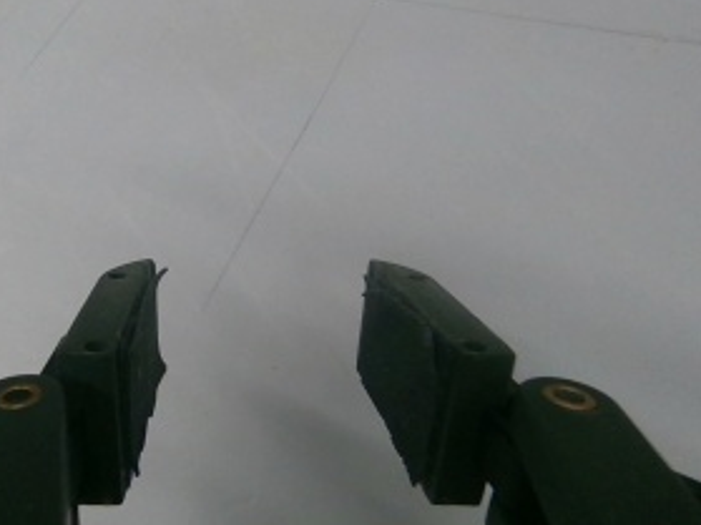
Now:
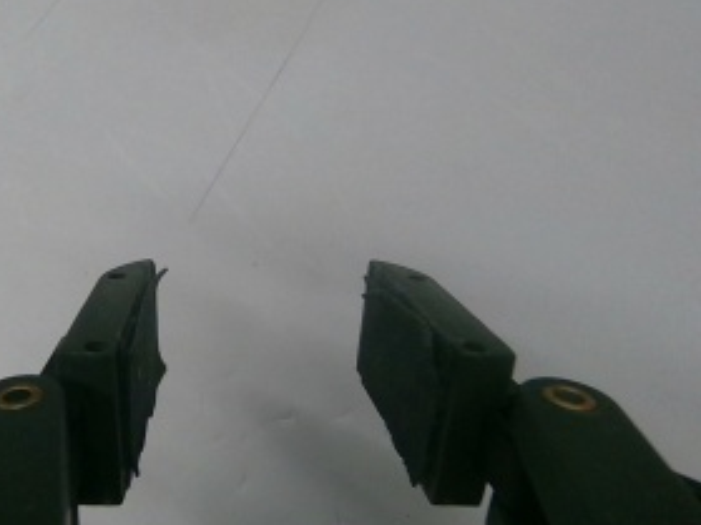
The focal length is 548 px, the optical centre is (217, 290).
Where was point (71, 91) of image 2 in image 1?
[72, 141]
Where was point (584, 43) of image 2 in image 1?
[644, 118]
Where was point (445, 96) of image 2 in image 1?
[488, 174]
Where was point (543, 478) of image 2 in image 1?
on the gripper
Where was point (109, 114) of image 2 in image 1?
[113, 172]
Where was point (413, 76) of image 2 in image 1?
[451, 147]
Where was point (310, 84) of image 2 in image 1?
[336, 149]
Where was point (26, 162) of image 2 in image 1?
[22, 224]
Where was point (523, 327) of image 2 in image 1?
hidden
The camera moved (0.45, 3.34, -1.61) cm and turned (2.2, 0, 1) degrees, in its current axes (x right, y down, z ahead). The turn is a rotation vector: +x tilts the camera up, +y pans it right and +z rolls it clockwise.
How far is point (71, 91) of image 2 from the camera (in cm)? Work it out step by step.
Same point in image 1: (72, 141)
Lens distortion: small
With the camera's turn undone = (72, 141) rotated by (-2.2, 0, -1) degrees = (71, 166)
Shift in y = 166 − 91 = 75 px
Pixels from centre = 166 − 290 = -124 px
Depth = (focal length × move down − pixels from centre × move ahead) ÷ shift = (548 × 3.34 − (-124) × (-1.61)) ÷ 75 = (1830.32 − 199.64) ÷ 75 = 1630.68 ÷ 75 = 21.7 cm
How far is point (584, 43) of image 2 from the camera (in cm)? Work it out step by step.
Same point in image 1: (644, 118)
Lens distortion: small
With the camera's turn undone = (644, 118) rotated by (-2.2, 0, -1) degrees = (636, 134)
Shift in y = 134 − 43 = 91 px
Pixels from centre = 134 − 290 = -156 px
Depth = (focal length × move down − pixels from centre × move ahead) ÷ shift = (548 × 3.34 − (-156) × (-1.61)) ÷ 91 = (1830.32 − 251.16) ÷ 91 = 1579.16 ÷ 91 = 17.4 cm
